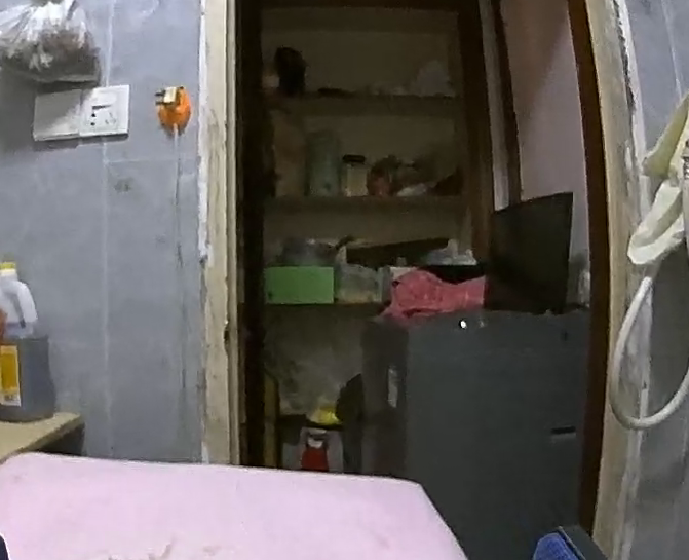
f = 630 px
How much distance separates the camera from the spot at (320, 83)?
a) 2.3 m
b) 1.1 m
a
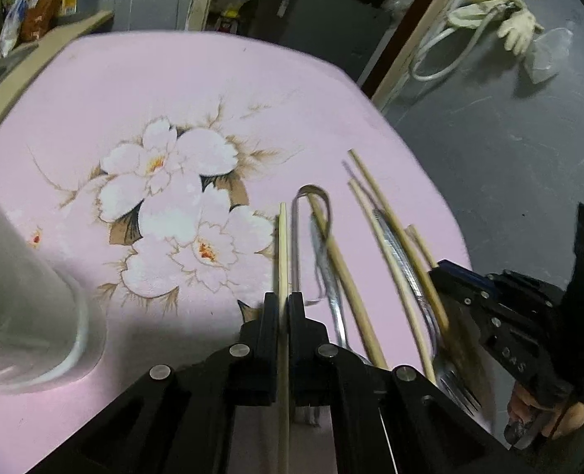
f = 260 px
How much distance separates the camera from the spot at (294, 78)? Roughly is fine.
0.3 m
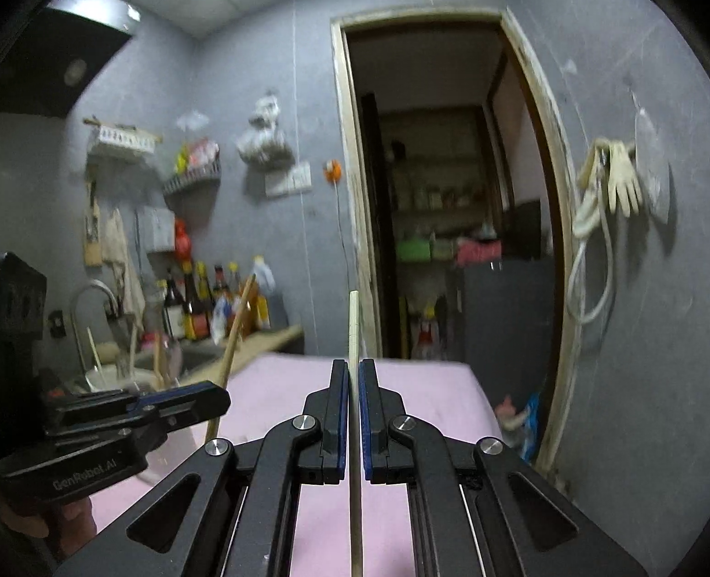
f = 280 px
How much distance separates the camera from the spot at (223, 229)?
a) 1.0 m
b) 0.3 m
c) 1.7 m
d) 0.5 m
a
